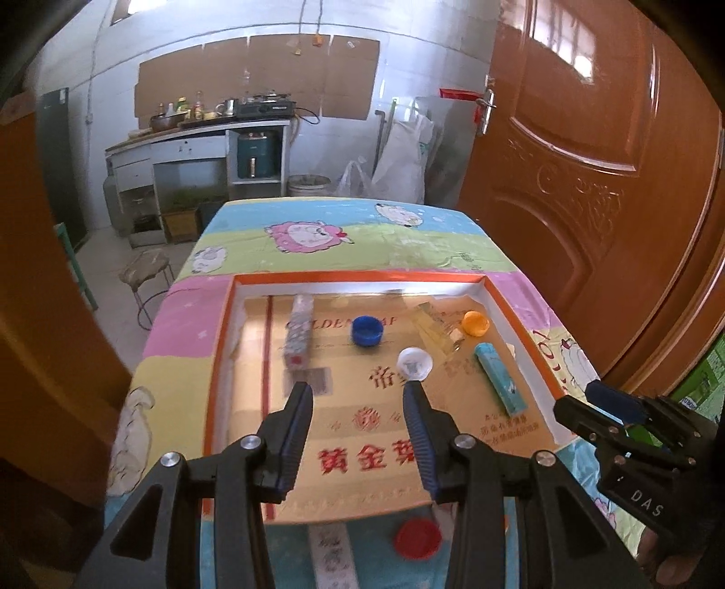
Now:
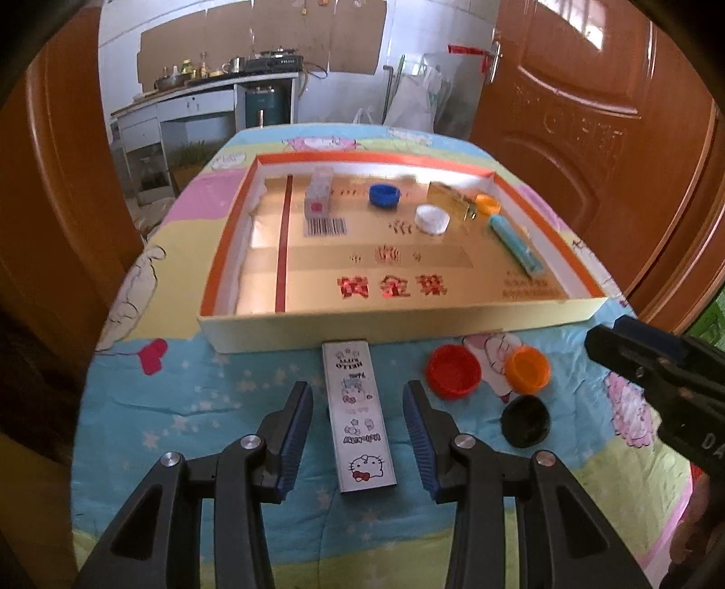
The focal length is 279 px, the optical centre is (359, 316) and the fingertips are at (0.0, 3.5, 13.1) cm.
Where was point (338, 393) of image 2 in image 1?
[321, 565]
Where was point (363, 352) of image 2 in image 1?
[341, 533]
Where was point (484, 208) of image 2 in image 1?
[471, 330]
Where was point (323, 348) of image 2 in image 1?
[308, 529]
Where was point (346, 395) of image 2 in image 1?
[328, 565]
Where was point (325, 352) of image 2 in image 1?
[310, 531]
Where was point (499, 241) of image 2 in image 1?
[483, 375]
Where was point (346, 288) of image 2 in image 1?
[326, 463]
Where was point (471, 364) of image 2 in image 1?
[435, 532]
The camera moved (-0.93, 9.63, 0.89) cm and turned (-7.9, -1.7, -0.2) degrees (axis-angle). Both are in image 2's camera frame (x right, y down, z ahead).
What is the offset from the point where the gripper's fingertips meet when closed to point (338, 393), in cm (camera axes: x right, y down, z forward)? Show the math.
Same point in image 1: (321, 565)
Lens distortion: too large to triangulate
Depth by eye ≈ 12.8 cm
Right of the camera = (x − centre x) × depth / focal length = (338 − 359) × 12.8 / 279 = -1.0 cm
Down from the camera = (y − centre y) × depth / focal length = (393 − 316) × 12.8 / 279 = 3.5 cm
From the fingertips = (right, down, depth) − fingertips = (-1.0, 3.5, 12.8) − (0.0, 3.5, 13.1) = (-1.0, 0.0, -0.3) cm
Would the fingertips close on that exact spot? yes
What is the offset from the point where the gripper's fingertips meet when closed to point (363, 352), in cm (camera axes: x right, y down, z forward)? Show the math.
Same point in image 1: (341, 533)
Lens distortion: too large to triangulate
Depth by eye ≈ 14.4 cm
Right of the camera = (x − centre x) × depth / focal length = (363 − 359) × 14.4 / 279 = 0.2 cm
Down from the camera = (y − centre y) × depth / focal length = (352 − 316) × 14.4 / 279 = 1.9 cm
From the fingertips = (right, down, depth) − fingertips = (0.2, 1.9, 14.4) − (0.0, 3.5, 13.1) = (0.2, -1.6, 1.3) cm
Would the fingertips close on that exact spot? no
